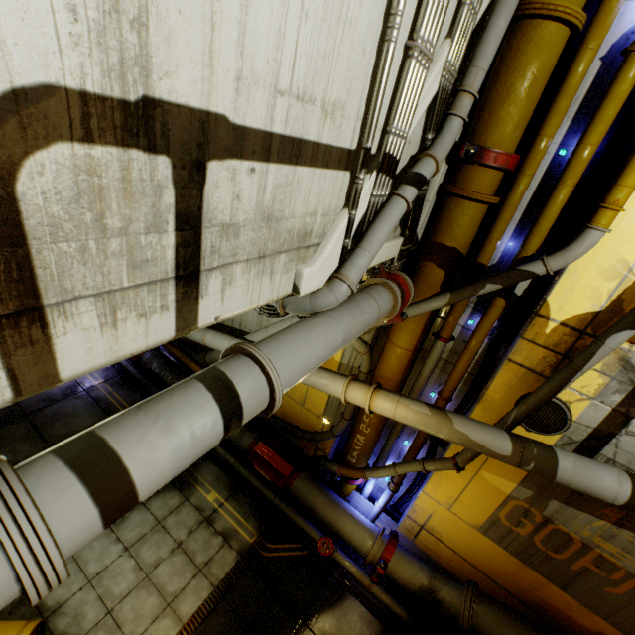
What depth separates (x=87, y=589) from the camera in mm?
6316

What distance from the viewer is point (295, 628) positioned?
6.50m

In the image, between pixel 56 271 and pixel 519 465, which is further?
pixel 519 465

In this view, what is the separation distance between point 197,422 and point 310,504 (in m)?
7.53

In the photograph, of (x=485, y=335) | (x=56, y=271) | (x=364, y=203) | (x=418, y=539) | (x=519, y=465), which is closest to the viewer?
(x=56, y=271)

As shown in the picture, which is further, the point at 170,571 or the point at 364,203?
the point at 170,571

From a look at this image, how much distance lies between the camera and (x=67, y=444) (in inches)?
62.9

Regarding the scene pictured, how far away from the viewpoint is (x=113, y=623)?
6.00 meters

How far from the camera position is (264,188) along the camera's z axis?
2.23m

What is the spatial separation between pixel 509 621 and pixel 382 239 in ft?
25.7

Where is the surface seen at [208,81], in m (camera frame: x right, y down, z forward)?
(-0.55, -1.19, 1.60)

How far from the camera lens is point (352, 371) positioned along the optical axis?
25.2ft

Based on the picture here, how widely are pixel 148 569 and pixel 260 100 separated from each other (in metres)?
8.91

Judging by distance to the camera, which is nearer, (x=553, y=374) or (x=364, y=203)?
(x=364, y=203)

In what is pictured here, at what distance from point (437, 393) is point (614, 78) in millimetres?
5497

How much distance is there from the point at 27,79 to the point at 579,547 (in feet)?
30.1

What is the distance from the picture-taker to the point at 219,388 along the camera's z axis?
213 cm

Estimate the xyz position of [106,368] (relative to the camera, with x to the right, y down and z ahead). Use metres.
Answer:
(-7.48, 1.81, 11.27)

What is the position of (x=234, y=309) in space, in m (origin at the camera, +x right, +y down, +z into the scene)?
(-0.67, -0.07, 2.56)

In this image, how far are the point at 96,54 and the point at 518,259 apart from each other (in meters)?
5.65

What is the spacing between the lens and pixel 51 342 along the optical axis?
5.06 feet

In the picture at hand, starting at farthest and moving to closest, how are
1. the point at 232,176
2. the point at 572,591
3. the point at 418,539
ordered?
1. the point at 418,539
2. the point at 572,591
3. the point at 232,176

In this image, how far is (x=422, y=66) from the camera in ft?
9.82
